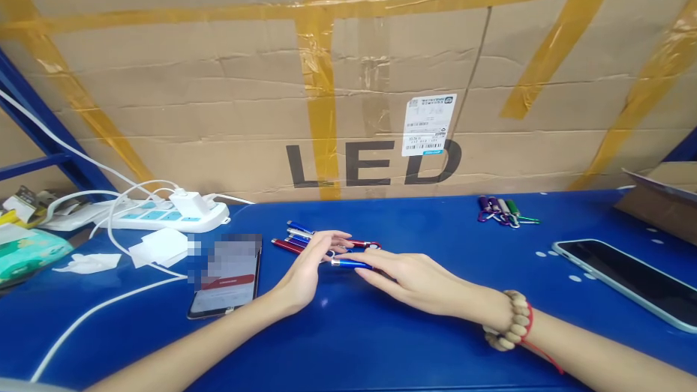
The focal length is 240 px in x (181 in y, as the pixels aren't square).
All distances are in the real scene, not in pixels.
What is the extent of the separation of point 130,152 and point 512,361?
25.87 inches

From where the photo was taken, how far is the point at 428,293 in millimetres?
233

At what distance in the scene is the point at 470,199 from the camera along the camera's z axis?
0.508 m

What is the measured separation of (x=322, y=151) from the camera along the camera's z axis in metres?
0.448

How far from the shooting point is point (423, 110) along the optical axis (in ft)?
1.340

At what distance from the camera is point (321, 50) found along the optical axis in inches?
13.35

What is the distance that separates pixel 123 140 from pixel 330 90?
1.261 feet

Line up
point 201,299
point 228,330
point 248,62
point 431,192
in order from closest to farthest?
point 228,330
point 201,299
point 248,62
point 431,192

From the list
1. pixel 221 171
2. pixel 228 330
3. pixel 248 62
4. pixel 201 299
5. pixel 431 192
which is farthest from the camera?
pixel 431 192

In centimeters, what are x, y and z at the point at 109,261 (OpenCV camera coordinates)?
(-35.0, 12.7, 31.2)

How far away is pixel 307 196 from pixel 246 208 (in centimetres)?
13.7

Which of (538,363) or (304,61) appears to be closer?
(538,363)

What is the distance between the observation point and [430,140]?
0.450 meters

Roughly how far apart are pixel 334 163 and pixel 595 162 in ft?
1.692

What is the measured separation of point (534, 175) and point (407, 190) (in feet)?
0.843

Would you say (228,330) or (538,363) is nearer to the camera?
(228,330)

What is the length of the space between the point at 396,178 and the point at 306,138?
20.8 centimetres

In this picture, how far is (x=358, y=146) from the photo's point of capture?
449mm

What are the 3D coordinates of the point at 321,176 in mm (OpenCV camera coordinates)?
(-57, -51, 486)

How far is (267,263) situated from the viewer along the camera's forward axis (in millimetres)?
336

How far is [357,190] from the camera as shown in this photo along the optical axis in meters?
0.514

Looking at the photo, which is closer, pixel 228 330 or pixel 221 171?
pixel 228 330

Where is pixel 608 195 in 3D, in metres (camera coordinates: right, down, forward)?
(0.535, 0.000, 0.542)
